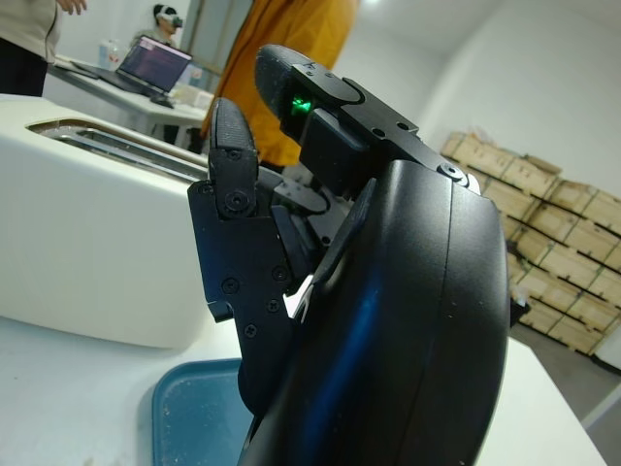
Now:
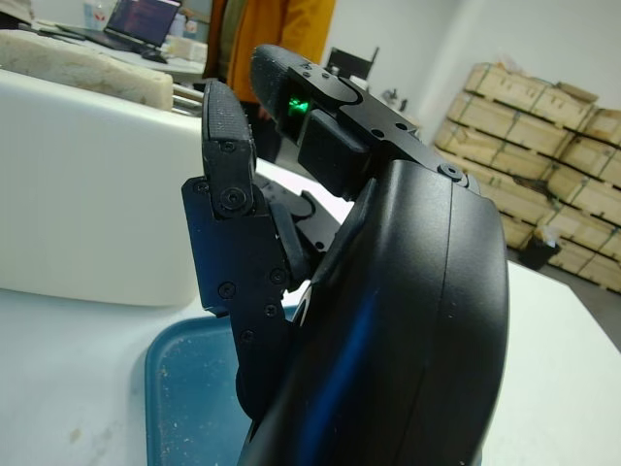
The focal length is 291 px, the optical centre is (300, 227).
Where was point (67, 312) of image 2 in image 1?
[81, 348]
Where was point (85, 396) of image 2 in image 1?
[97, 429]
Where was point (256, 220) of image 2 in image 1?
on the gripper
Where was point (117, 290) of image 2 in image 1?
[131, 331]
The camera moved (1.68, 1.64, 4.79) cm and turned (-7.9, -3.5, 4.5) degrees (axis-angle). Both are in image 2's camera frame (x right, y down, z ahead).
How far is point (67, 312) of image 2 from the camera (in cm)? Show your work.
Match in image 1: (81, 348)
Lens distortion: small
With the camera's turn undone = (81, 348) rotated by (7.9, 3.5, -4.5) degrees = (125, 314)
Parallax in x = 125 - 67 = 58 px
Pixels from centre = 125 - 300 = -175 px
Depth = (focal length * move right - pixels from centre * move ahead) / parallax = (291 * 1.68 - (-175) * 4.79) / 58 = (488.88 - (-838.25)) / 58 = 1327.13 / 58 = 22.9 cm
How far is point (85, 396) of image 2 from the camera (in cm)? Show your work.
Match in image 1: (97, 429)
Lens distortion: small
With the camera's turn undone = (97, 429) rotated by (7.9, 3.5, -4.5) degrees = (150, 381)
Parallax in x = 150 - 85 = 65 px
Pixels from centre = 150 - 300 = -150 px
Depth = (focal length * move right - pixels from centre * move ahead) / parallax = (291 * 1.68 - (-150) * 4.79) / 65 = (488.88 - (-718.5)) / 65 = 1207.38 / 65 = 18.6 cm
